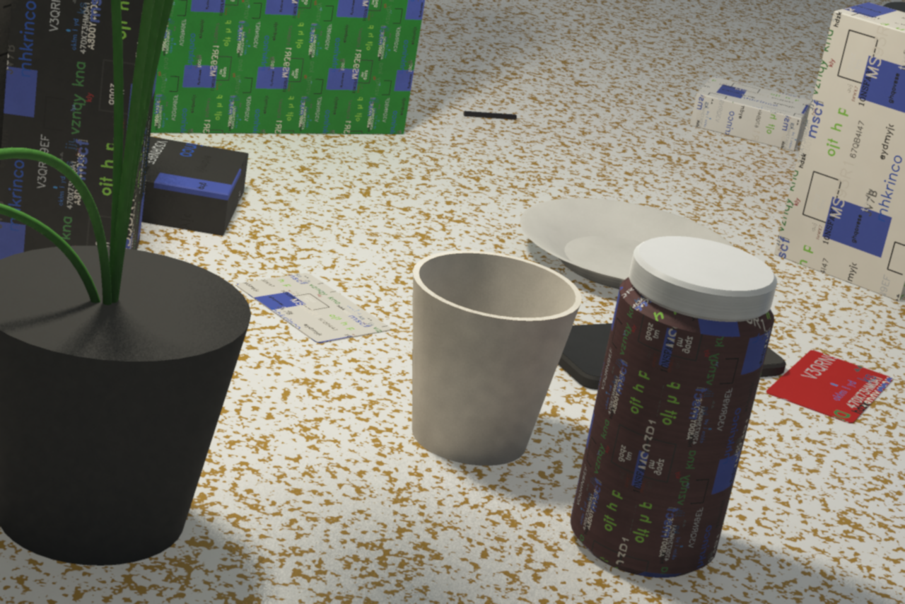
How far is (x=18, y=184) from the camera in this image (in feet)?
3.377

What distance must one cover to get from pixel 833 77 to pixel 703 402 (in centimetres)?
48.9

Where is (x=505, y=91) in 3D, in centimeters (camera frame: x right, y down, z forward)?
(4.5, -18.0, 156.9)

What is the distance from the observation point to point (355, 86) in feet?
4.522

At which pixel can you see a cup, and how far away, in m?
(484, 355), 0.900 m

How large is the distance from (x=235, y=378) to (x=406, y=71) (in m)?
0.470

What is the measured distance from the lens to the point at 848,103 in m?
1.240

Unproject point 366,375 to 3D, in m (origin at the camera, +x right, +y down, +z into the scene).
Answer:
(-0.047, 0.041, 1.011)

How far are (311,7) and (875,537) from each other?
0.611 metres

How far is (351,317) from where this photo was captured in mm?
1078

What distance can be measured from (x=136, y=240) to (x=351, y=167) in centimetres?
25.7

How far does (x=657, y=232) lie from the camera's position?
127.3cm

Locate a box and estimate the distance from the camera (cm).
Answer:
(192, 185), 115.6 cm

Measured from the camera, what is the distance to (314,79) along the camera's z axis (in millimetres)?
1361

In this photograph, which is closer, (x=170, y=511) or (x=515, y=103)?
(x=170, y=511)

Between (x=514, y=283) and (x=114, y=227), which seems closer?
(x=114, y=227)

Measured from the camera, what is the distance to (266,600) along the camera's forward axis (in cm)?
79.0

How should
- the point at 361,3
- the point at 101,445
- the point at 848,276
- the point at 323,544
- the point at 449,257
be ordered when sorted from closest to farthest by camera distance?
the point at 101,445
the point at 323,544
the point at 449,257
the point at 848,276
the point at 361,3

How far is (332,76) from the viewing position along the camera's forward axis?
1.366 m
